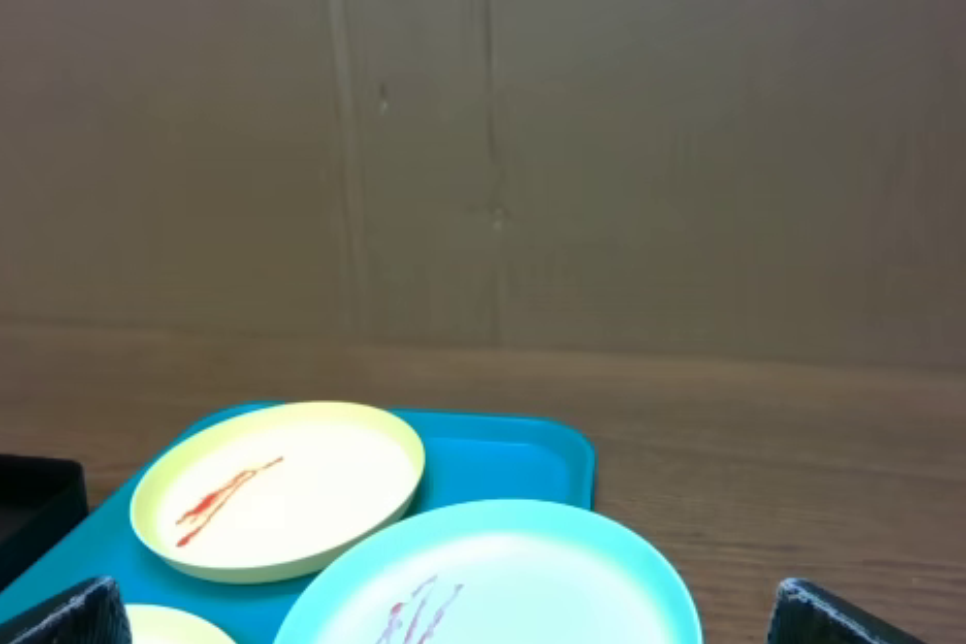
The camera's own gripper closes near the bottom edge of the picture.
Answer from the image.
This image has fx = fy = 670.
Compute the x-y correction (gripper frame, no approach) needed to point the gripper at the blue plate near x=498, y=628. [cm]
right by 2.5 cm, down by 17.9 cm

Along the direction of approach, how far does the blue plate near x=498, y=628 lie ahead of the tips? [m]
about 0.172 m

